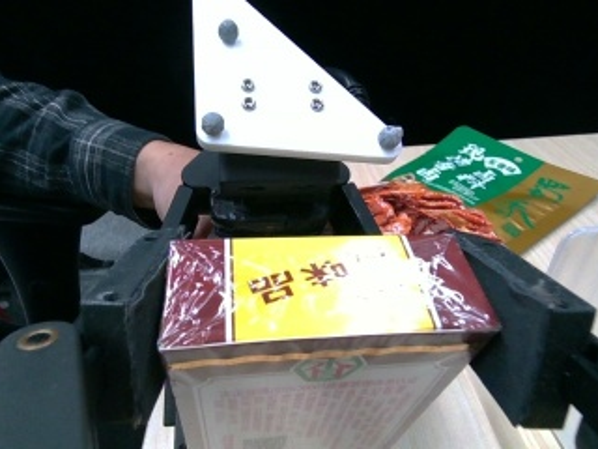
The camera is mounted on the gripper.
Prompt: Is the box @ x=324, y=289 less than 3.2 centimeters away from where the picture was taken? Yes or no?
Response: no

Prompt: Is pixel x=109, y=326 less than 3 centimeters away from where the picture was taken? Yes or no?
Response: no

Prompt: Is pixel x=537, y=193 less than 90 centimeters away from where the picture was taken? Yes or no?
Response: yes

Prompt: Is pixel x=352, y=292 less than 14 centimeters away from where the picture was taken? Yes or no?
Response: yes

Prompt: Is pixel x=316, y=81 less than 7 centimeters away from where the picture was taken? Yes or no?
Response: no

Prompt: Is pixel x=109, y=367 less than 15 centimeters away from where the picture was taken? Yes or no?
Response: yes

